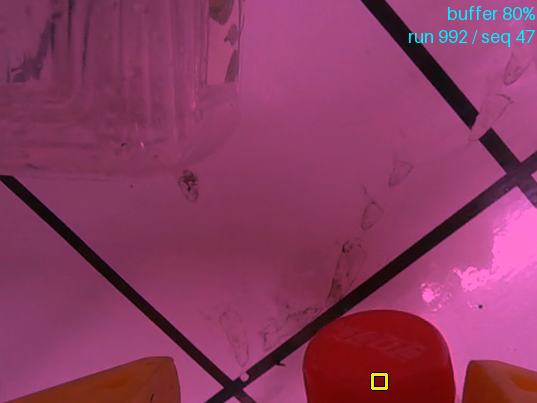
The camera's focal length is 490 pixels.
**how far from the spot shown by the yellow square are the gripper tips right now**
14 mm.

